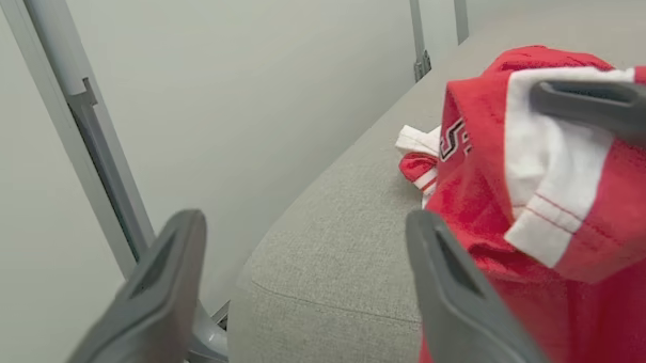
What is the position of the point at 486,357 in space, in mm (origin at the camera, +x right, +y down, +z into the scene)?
(22, 23, 69)

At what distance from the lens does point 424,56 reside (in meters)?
1.59

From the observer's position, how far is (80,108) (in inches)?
25.02

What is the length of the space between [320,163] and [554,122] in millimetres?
957

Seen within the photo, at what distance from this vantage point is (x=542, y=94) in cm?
17.4

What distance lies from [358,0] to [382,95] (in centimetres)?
25.6

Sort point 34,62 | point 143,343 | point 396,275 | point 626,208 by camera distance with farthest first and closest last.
point 34,62, point 396,275, point 626,208, point 143,343

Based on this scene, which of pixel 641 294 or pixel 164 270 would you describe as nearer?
pixel 164 270

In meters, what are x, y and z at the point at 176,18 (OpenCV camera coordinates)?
(-0.211, -0.237, 0.758)

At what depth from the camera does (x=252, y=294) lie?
18.73 inches

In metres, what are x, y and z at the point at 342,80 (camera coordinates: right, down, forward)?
(0.046, -0.231, 1.194)

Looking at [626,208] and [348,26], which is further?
[348,26]

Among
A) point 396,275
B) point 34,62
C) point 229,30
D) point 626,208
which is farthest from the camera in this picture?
point 229,30

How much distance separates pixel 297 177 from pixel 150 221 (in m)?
0.38

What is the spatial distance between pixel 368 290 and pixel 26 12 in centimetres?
48.6

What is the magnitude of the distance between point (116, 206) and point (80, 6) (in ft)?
0.84

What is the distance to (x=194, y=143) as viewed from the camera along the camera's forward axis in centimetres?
80.0

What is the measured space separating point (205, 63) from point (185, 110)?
0.09 m

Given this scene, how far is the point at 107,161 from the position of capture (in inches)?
26.38

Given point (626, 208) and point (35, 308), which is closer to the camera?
point (626, 208)

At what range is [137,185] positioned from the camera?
711 mm

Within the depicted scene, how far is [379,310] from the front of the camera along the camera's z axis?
396mm

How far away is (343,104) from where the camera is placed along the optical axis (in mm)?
1200
